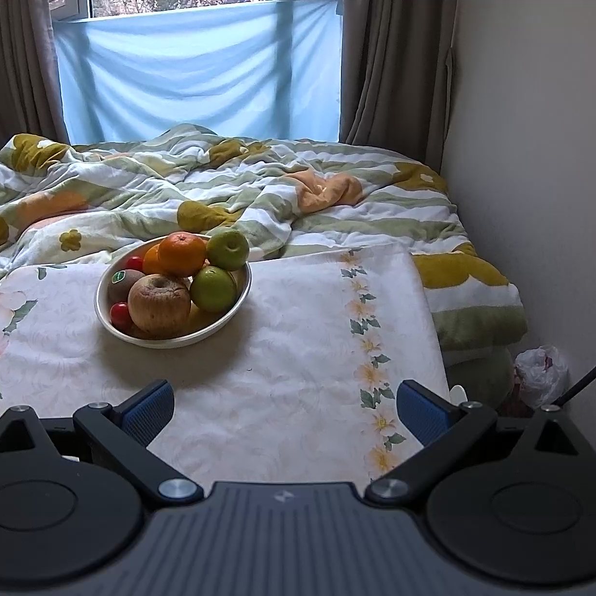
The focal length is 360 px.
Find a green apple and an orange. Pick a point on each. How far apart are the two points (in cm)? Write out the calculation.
Green apple: at (227, 246), depth ≈ 41.7 cm
Orange: at (181, 250), depth ≈ 38.9 cm
Difference in the image plane ≈ 4.9 cm
Depth difference = 41.7 - 38.9 = 2.8 cm
Total distance = √(difference in the image plane² + depth difference²) = √(4.9² + 2.8²) = 5.6 cm
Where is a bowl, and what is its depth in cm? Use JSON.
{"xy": [203, 325], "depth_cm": 39.9}
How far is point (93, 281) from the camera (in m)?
0.472
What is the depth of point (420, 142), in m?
1.345
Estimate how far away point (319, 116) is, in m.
1.471
